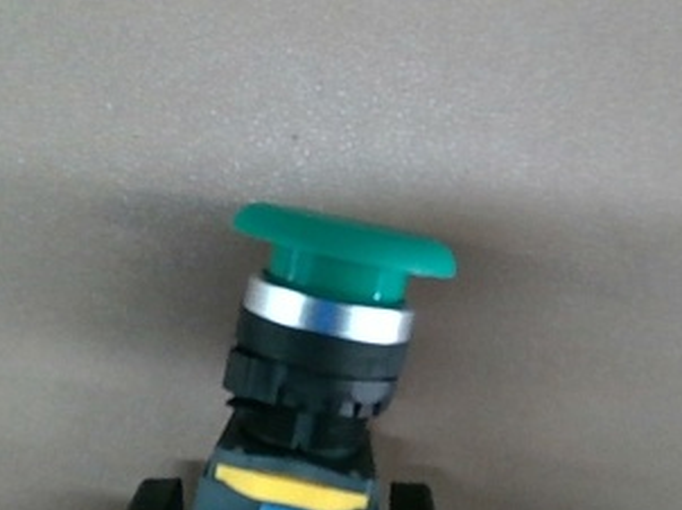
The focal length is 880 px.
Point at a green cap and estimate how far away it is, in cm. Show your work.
Pixel: (330, 258)
Edges: (333, 298), (350, 220)
Apparent span = sqrt((350 - 333)^2 + (298 - 220)^2) = 80 px
Actual span: about 1.3 cm
Depth = focal length * actual span / apparent span = 880 * 1.3 / 80 = 14.3 cm
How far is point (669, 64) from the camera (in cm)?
16.7
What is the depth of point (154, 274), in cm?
17.0
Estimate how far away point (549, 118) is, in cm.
16.8
